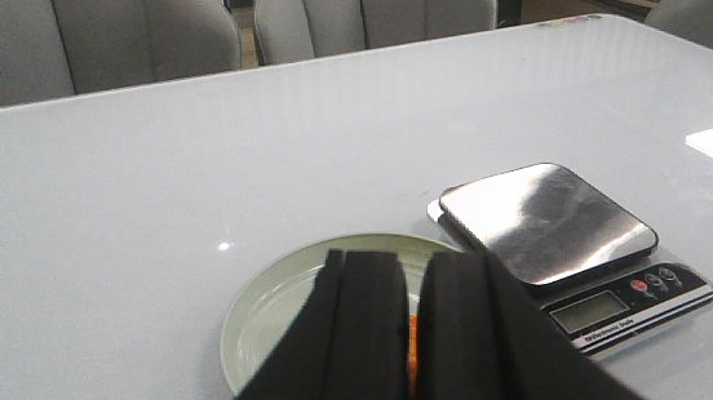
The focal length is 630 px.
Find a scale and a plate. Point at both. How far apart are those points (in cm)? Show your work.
Scale: at (578, 250), depth ~ 48.3 cm
Plate: at (268, 305), depth ~ 45.7 cm
Gap in the image plane ~ 23.2 cm
Depth gap = 48.3 - 45.7 = 2.6 cm
Straight-line distance = sqrt(gap in the image plane**2 + depth gap**2) = sqrt(23.2**2 + 2.6**2) = 23.3 cm
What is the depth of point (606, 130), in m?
0.743
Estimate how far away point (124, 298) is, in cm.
48.1
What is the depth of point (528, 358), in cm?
8.0
